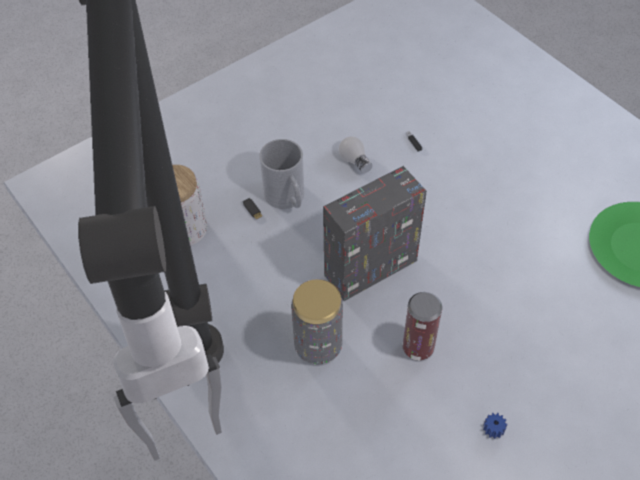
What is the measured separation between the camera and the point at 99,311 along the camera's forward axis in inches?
57.11

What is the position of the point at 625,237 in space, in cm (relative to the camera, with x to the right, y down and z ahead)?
(54.8, -0.4, 152.0)

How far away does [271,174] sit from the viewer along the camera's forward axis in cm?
150.0

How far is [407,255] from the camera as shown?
1464 mm

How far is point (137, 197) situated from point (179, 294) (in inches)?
19.90

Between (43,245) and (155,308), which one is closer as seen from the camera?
(155,308)

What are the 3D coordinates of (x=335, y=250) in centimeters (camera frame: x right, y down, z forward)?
(2.5, 1.7, 137.0)

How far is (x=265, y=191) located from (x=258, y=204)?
3.5 cm

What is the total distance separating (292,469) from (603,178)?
0.81 metres

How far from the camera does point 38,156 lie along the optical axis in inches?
110.82

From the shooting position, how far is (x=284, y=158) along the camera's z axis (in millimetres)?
1572

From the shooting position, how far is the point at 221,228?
5.087 feet

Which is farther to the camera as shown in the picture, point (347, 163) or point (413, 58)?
point (413, 58)

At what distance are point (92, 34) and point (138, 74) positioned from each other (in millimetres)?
132

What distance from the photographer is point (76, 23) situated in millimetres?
3206

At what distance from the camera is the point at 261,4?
3.25m

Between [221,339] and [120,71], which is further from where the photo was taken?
[221,339]
